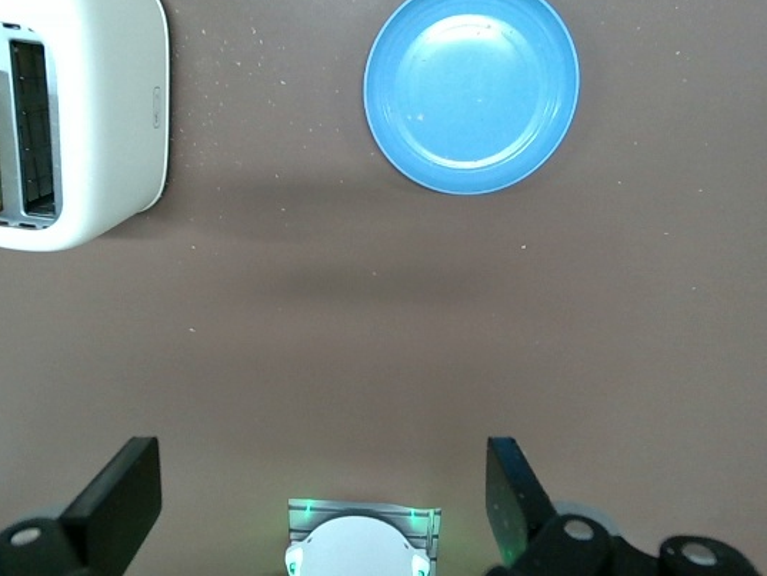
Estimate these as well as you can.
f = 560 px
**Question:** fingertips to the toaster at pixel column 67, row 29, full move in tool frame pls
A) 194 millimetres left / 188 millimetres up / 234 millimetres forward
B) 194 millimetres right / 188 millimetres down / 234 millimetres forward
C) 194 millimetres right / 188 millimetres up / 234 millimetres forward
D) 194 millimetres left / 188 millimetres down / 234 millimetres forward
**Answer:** A) 194 millimetres left / 188 millimetres up / 234 millimetres forward

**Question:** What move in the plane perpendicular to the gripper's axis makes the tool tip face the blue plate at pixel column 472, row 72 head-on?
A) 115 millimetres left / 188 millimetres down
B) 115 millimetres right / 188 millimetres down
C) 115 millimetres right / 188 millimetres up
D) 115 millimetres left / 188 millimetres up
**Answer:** C) 115 millimetres right / 188 millimetres up

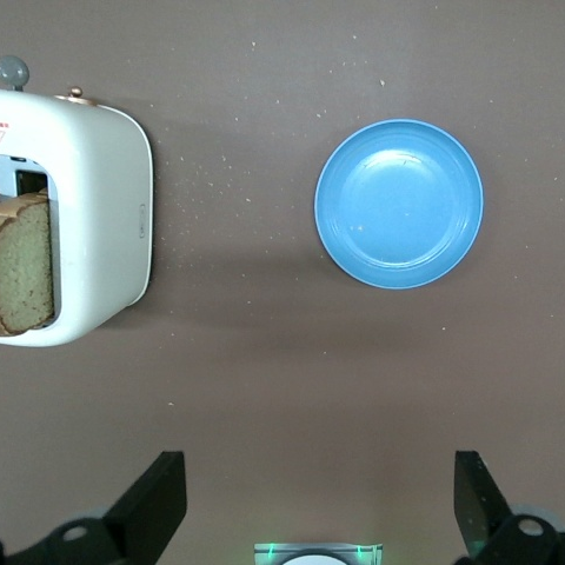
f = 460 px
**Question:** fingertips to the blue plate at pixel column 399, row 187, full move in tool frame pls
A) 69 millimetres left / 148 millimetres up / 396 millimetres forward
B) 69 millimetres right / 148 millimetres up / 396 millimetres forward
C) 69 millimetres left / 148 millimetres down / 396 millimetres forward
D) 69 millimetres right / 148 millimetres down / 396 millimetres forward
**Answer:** B) 69 millimetres right / 148 millimetres up / 396 millimetres forward

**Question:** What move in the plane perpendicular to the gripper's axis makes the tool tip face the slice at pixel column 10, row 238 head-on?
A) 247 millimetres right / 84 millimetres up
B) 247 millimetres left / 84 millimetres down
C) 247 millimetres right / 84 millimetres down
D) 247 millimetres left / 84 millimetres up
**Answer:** D) 247 millimetres left / 84 millimetres up

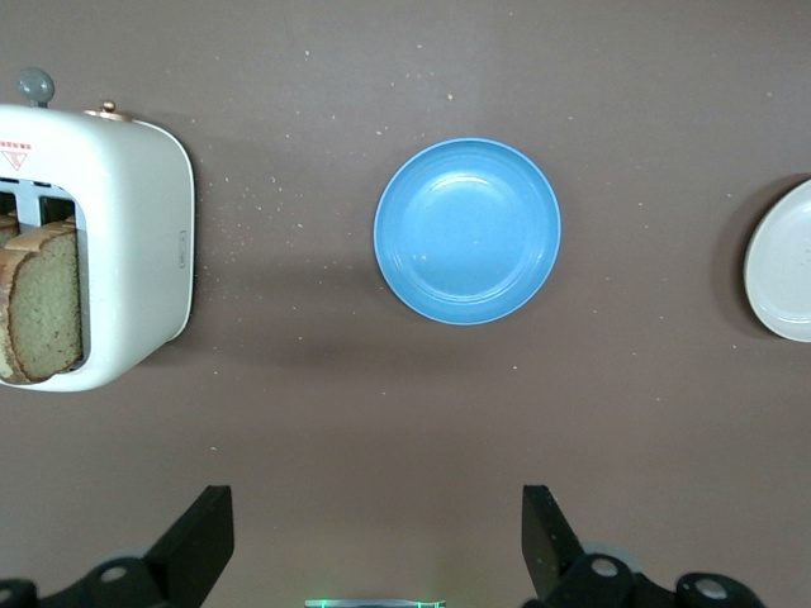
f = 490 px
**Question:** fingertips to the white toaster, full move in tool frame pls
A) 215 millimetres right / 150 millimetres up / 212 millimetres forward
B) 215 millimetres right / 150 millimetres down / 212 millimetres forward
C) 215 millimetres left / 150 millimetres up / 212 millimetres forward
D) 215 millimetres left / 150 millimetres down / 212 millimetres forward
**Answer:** C) 215 millimetres left / 150 millimetres up / 212 millimetres forward

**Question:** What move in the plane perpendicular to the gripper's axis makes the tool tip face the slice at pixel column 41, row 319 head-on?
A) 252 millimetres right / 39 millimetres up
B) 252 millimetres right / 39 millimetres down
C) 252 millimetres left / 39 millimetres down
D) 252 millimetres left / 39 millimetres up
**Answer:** D) 252 millimetres left / 39 millimetres up

